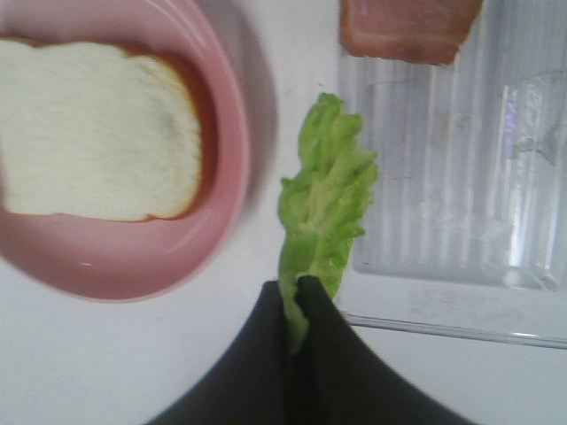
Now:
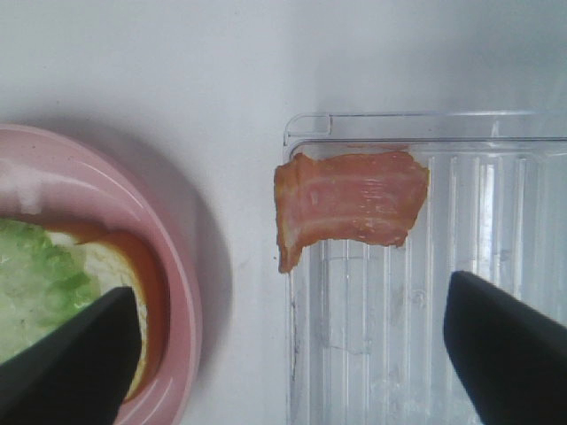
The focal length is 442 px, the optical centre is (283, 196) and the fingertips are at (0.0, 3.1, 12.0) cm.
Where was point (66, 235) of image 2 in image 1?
[116, 48]
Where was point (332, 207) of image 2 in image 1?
[381, 24]
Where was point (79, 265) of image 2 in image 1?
[130, 77]
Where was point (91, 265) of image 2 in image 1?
[142, 79]
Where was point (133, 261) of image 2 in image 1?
[183, 76]
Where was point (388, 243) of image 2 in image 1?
[438, 61]
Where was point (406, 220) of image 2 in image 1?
[458, 35]
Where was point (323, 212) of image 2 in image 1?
[373, 28]
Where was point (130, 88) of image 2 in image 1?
out of view
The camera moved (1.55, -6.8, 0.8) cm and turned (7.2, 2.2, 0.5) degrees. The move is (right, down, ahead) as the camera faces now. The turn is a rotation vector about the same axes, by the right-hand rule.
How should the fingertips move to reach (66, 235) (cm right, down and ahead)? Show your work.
Same point in image 1: (116, 48)
Lens distortion: small
Corrected for the turn = (116, 48) rotated by (-7.2, -2.2, -0.5) degrees = (101, 107)
Parallax in y = 107 - 235 = -128 px
Pixels from centre = 107 - 196 = -89 px
Depth = (focal length · move down - pixels from centre · move ahead) / parallax = (442 · (-6.8) - (-89) · 0.8) / (-128) = (-3005.6 - (-71.2)) / (-128) = -2934.4 / (-128) = 22.9 cm
Right of the camera = (x - centre x) · depth / focal length = (66 - 283) · 22.9 / 442 = -11.2 cm
Down from the camera = (y - centre y) · depth / focal length = (235 - 196) · 22.9 / 442 = 2.0 cm
Offset = (right, down, depth) - fingertips = (-11.2, 2.0, 22.9) - (0.0, 3.1, 12.0) = (-11.2, -1.1, 10.9) cm
Between the fingers? no
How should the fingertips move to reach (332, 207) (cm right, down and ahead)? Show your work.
Same point in image 1: (381, 24)
Lens distortion: small
Corrected for the turn = (381, 24) rotated by (-7.2, -2.2, -0.5) degrees = (359, 86)
Parallax in y = 86 - 207 = -121 px
Pixels from centre = 86 - 196 = -110 px
Depth = (focal length · move down - pixels from centre · move ahead) / parallax = (442 · (-6.8) - (-110) · 0.8) / (-121) = (-3005.6 - (-88)) / (-121) = -2917.6 / (-121) = 24.1 cm
Right of the camera = (x - centre x) · depth / focal length = (332 - 283) · 24.1 / 442 = 2.7 cm
Down from the camera = (y - centre y) · depth / focal length = (207 - 196) · 24.1 / 442 = 0.6 cm
Offset = (right, down, depth) - fingertips = (2.7, 0.6, 24.1) - (0.0, 3.1, 12.0) = (2.7, -2.5, 12.1) cm
Between the fingers? no
